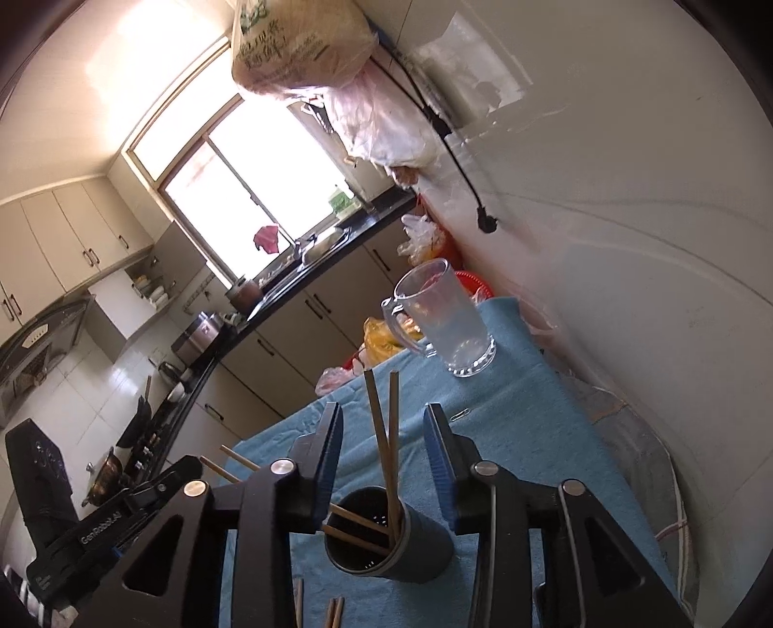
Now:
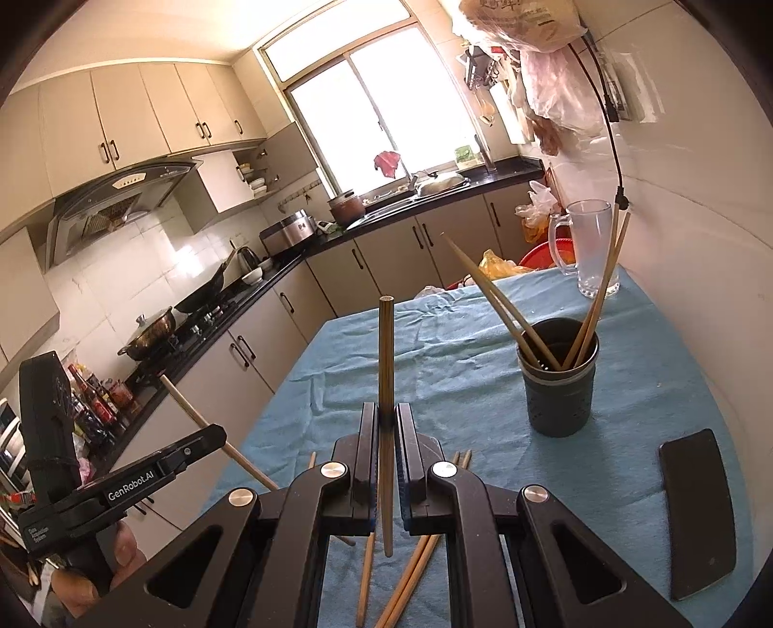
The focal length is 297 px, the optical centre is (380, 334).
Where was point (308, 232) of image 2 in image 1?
[214, 332]
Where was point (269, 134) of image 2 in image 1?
[155, 239]
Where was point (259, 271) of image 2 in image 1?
[180, 386]
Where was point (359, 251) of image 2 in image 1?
[264, 339]
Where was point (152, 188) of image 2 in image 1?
[60, 332]
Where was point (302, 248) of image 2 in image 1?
[213, 351]
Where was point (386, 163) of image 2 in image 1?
[266, 239]
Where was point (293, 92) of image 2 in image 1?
[166, 189]
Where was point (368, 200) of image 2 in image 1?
[264, 279]
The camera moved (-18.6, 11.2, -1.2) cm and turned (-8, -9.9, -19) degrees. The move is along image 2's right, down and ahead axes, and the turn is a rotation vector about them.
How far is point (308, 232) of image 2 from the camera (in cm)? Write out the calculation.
Match in image 1: (214, 332)
Lens distortion: too large to triangulate
Estimated depth ≈ 169.6 cm
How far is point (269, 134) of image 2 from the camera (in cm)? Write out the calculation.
Match in image 1: (155, 239)
Lens distortion: too large to triangulate
Estimated depth ≈ 176.2 cm
